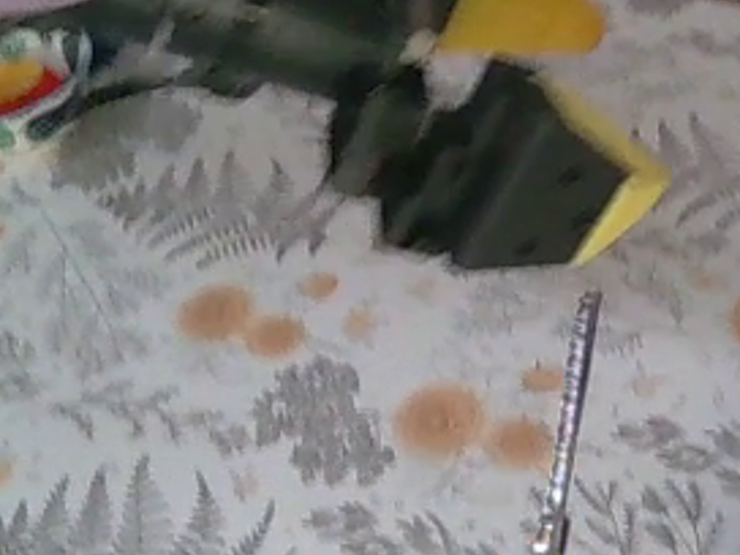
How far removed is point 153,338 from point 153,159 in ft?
0.517

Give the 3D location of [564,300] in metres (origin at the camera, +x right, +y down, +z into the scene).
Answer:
(0.101, 0.012, 0.544)

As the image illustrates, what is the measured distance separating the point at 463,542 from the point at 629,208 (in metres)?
0.210

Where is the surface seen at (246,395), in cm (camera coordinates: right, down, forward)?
(-6.0, 5.8, 54.0)

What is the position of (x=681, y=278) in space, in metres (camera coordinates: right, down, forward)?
(0.161, 0.001, 0.537)

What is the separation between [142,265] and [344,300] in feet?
0.414

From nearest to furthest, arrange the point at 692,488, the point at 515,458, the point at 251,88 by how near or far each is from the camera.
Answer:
the point at 251,88 → the point at 692,488 → the point at 515,458

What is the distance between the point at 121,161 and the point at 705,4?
40.7cm

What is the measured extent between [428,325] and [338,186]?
24.4 centimetres

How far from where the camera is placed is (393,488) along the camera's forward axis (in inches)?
19.03

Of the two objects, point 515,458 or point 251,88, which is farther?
point 515,458

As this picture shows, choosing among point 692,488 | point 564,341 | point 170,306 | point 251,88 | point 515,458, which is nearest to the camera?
point 251,88

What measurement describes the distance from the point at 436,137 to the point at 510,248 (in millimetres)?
38

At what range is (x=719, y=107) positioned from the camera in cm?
62.9

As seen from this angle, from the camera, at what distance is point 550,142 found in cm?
27.9

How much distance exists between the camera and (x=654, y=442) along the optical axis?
473 mm

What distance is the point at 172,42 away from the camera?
0.985 feet

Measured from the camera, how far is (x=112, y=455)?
0.528 meters

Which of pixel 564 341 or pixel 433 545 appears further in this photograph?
pixel 564 341

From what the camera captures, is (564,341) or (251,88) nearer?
(251,88)

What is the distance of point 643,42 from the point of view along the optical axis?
0.692 meters

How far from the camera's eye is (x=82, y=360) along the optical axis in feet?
1.898

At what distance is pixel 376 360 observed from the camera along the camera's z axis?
1.769 feet
